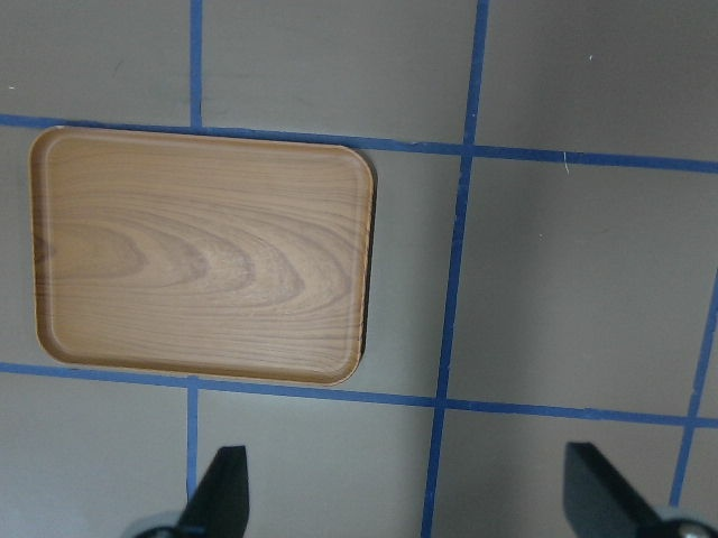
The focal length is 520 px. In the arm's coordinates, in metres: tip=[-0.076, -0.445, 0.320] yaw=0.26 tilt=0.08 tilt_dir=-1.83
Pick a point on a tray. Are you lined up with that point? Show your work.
Tray: pixel (200, 254)
Spot straight below the gripper: (389, 270)
Offset right in the image ≈ -0.177 m
Offset up in the image ≈ 0.015 m
Image right, in the arm's axes = (cos(yaw), sin(yaw)) = (cos(0.26), sin(0.26)) = (0.966, 0.257)
Image up, in the arm's axes = (-sin(yaw), cos(yaw)) = (-0.257, 0.966)
Move = offset right · image right + offset up · image up = -0.177 · (0.966, 0.257) + 0.015 · (-0.257, 0.966) = (-0.175, -0.031) m
New position = tip + move = (-0.076, -0.445) + (-0.175, -0.031) = (-0.251, -0.476) m
Distance to move = √((-0.175)² + (-0.031)²) = 0.178 m
Lined up (within 0.02 m)? 0.178 ≥ 0.02, so no
